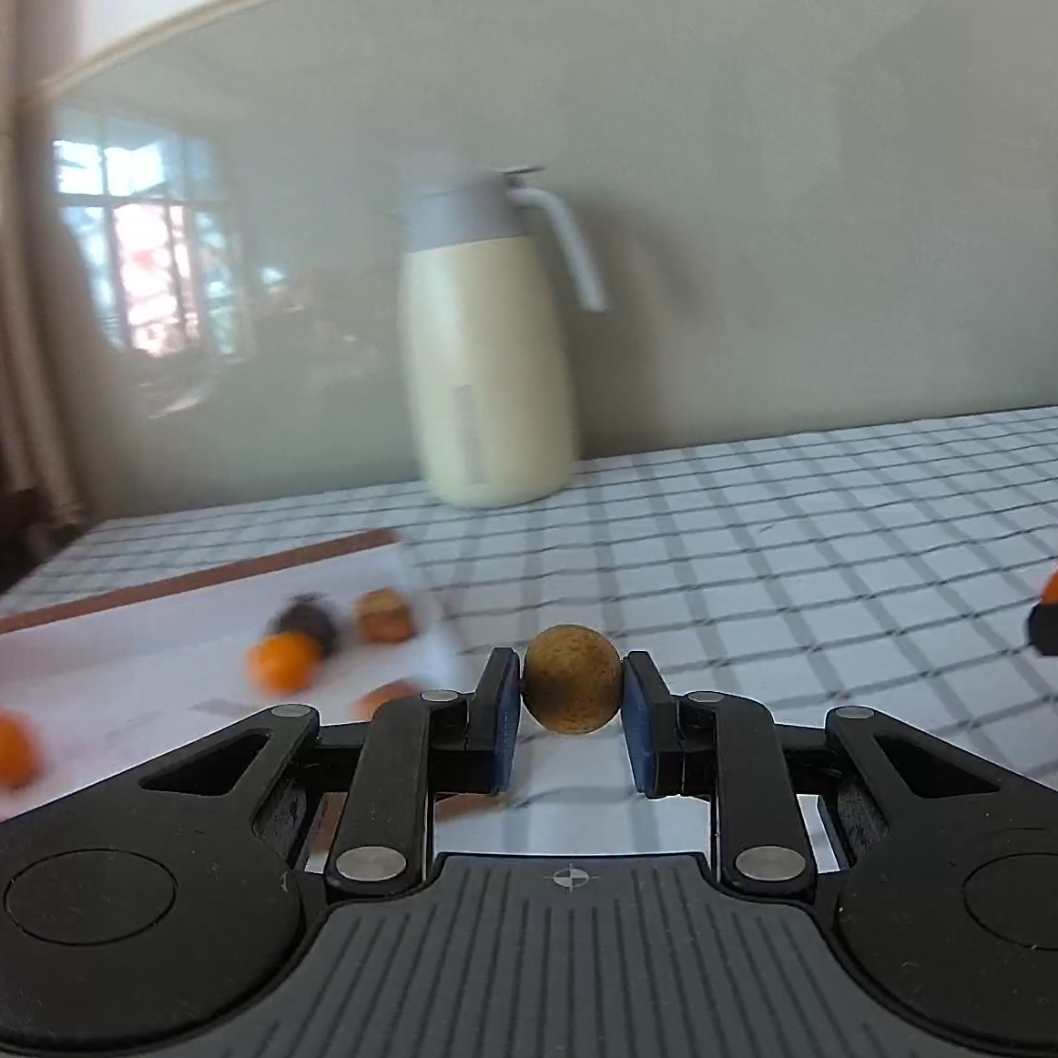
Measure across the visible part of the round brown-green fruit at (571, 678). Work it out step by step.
Real size ≈ 2.3 cm
Endpoints: (571, 625), (571, 734)
Size in the image = 734 - 625 = 109 px
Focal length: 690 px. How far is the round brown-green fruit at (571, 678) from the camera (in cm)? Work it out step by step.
Distance = focal length × real size / size in the image = 690 × 2.3 / 109 = 14.6 cm
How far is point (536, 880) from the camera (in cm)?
5.9
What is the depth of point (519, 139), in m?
0.608
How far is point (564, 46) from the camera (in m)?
0.575
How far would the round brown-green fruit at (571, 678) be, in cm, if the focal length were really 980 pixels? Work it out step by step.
Distance = focal length × real size / size in the image = 980 × 2.3 / 109 = 20.7 cm
